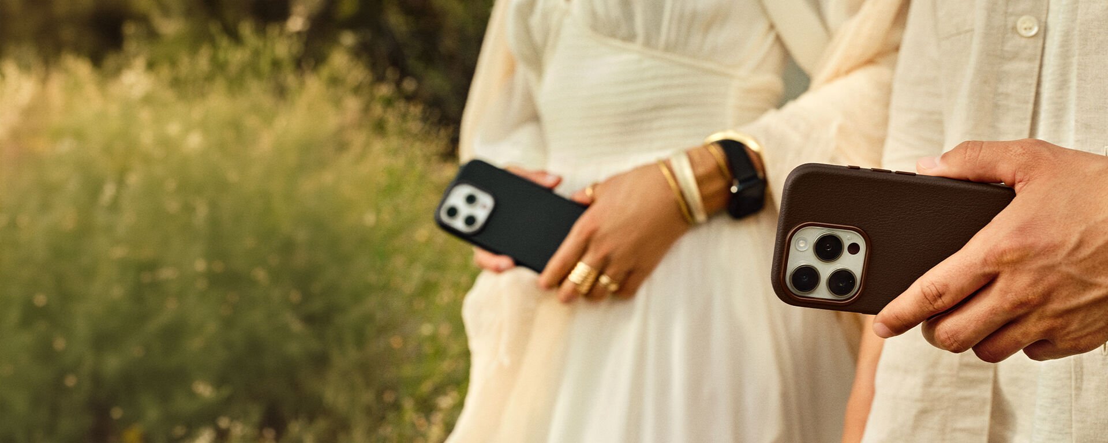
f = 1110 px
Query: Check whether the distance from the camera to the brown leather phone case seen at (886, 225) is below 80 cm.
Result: yes
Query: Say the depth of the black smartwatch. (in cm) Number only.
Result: 78.1
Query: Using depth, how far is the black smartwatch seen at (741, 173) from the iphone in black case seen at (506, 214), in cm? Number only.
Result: 18.7
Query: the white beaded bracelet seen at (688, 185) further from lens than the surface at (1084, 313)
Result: yes
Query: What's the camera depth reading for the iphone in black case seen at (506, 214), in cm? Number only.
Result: 85.7
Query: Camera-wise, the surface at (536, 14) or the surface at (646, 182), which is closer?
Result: surface at (646, 182)
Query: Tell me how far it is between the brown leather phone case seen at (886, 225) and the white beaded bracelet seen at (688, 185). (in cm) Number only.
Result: 21.4
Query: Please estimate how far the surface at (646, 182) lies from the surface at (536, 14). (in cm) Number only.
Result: 21.2
